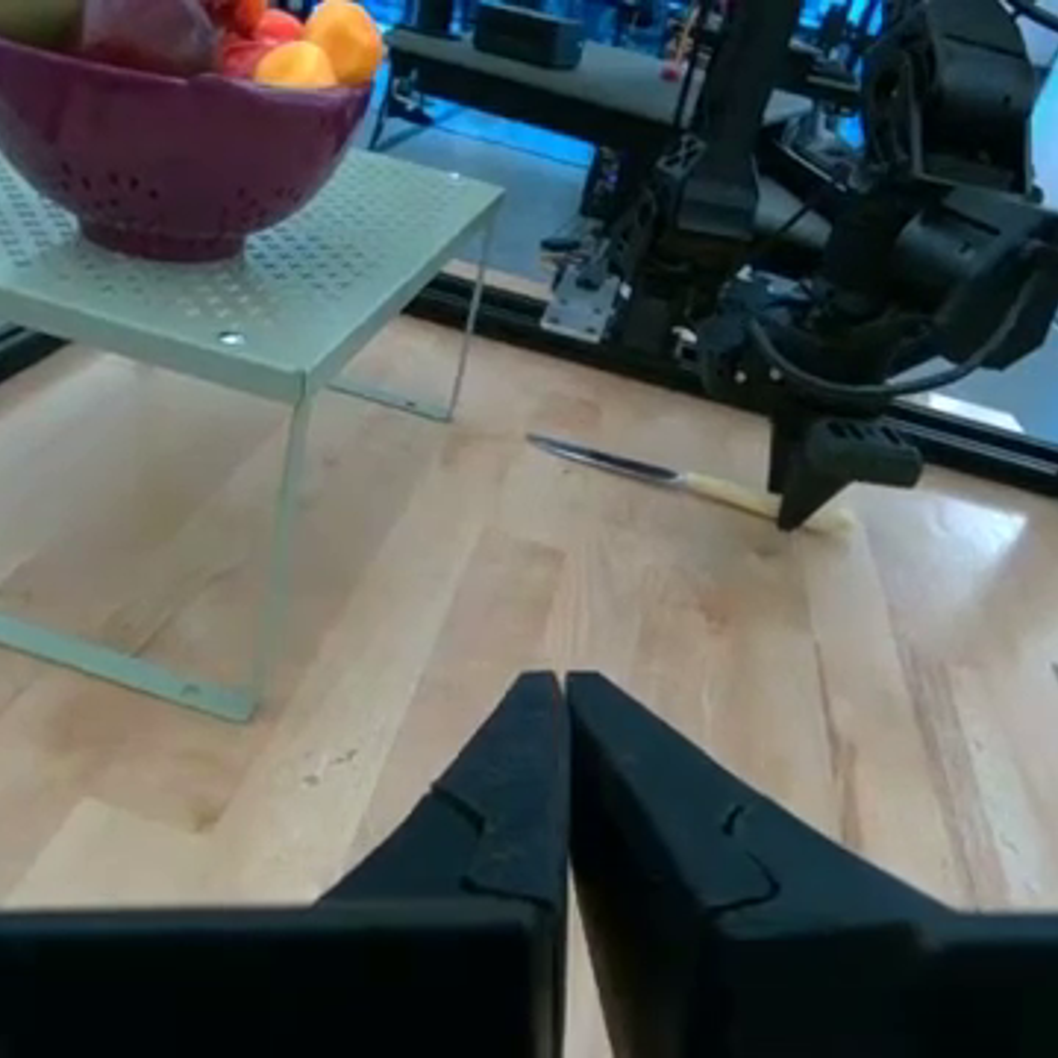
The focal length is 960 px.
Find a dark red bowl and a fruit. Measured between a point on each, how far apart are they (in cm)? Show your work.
Dark red bowl: at (174, 160), depth ≈ 30.5 cm
Fruit: at (298, 69), depth ≈ 31.8 cm
Gap across the image ≈ 5.2 cm
Depth gap = 31.8 - 30.5 = 1.3 cm
Distance = √(gap across the image² + depth gap²) = √(5.2² + 1.3²) = 5.4 cm
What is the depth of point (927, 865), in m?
0.39
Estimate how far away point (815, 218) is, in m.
1.09
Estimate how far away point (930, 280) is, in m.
0.45
